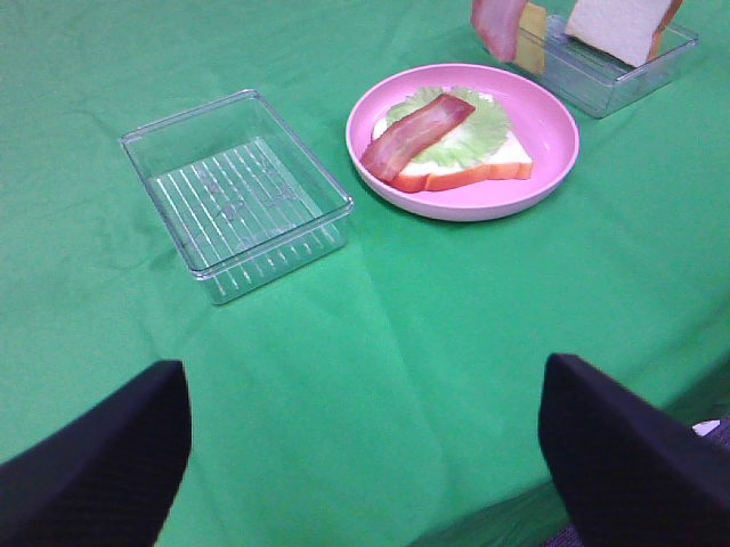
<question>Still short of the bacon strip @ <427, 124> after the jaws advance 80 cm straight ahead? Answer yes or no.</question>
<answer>No</answer>
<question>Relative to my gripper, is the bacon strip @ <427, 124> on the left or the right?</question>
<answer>Right</answer>
